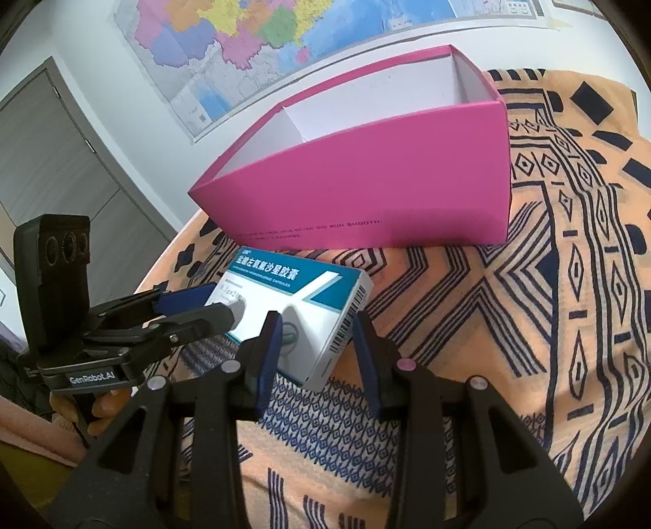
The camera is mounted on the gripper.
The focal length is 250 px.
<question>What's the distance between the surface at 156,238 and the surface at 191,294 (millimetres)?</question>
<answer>1370mm or so.</answer>
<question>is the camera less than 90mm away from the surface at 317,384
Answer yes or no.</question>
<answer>no</answer>
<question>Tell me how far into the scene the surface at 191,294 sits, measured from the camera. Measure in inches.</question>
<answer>Maybe 7.2in.</answer>
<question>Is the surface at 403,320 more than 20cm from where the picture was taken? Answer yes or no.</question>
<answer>no</answer>
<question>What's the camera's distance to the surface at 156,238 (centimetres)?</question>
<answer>It's roughly 125.9cm from the lens.</answer>
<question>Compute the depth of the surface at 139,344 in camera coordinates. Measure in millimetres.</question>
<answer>102mm, roughly.</answer>
